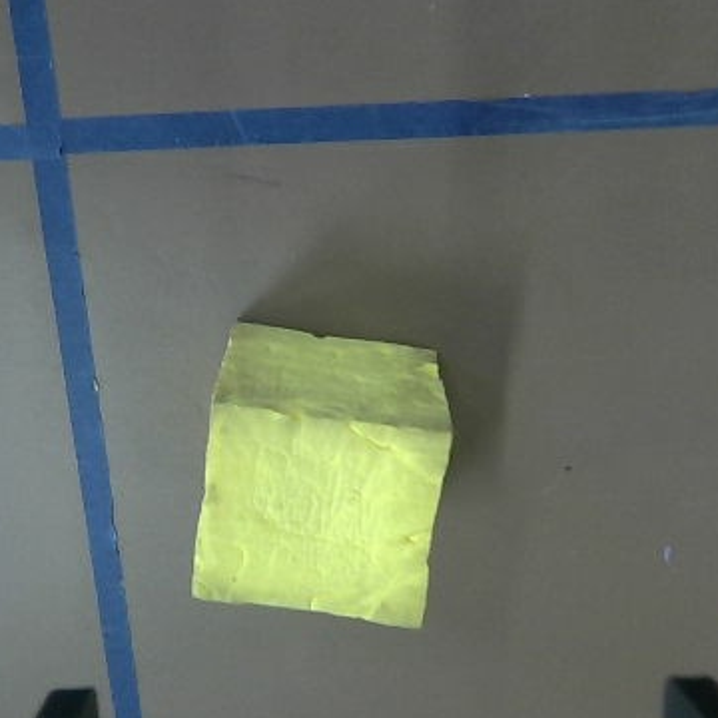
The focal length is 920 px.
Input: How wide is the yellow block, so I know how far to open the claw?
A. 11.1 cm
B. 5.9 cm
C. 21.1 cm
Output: B.
